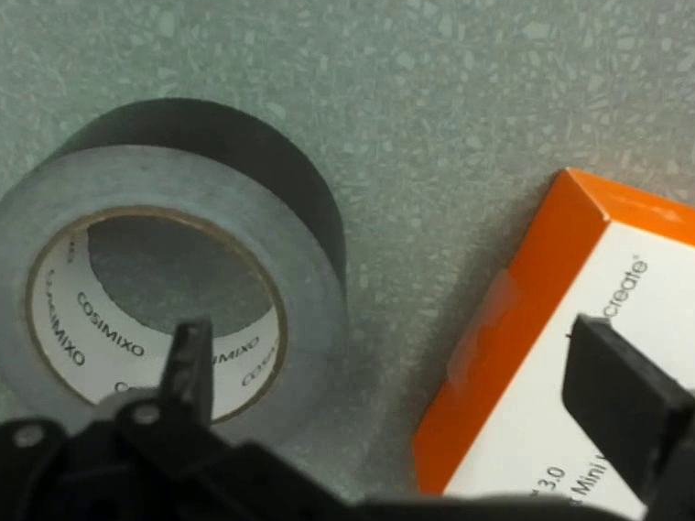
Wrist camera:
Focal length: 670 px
sensor-to-spot at pixel [623, 322] distance	0.205 m
the spot at pixel [688, 141] distance from viewpoint	0.226 m
depth of the spot at pixel [354, 429]	0.283 m
the spot at pixel [21, 288]-the spot at pixel [569, 496] closer to camera	The spot at pixel [21, 288]
which nearer the spot at pixel [669, 103] or the spot at pixel [582, 348]	The spot at pixel [582, 348]
spatial distance the spot at pixel [21, 288] to the spot at pixel [569, 496]	0.189 m
